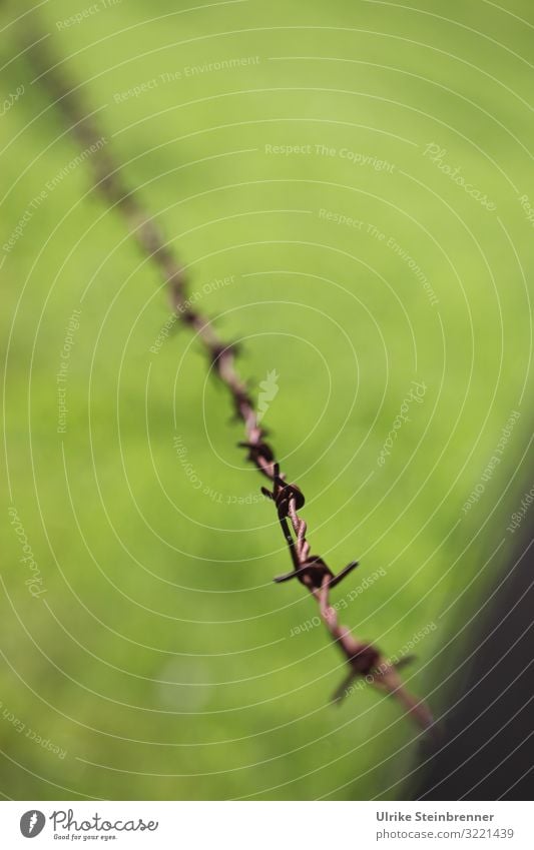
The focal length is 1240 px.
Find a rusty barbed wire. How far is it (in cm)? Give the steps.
Position in the image: (234, 384)
Opposite edges: (34, 34), (420, 725)
Apparent size = sqrt((420 - 34)^2 + (725 - 34)^2) = 792 px
Real size: about 40.0 cm
Depth = focal length * real size / apparent size = 1240 * 40.0 / 792 = 62.6 cm
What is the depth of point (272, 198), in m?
0.707
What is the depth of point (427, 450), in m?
0.644
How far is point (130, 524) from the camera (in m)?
0.624
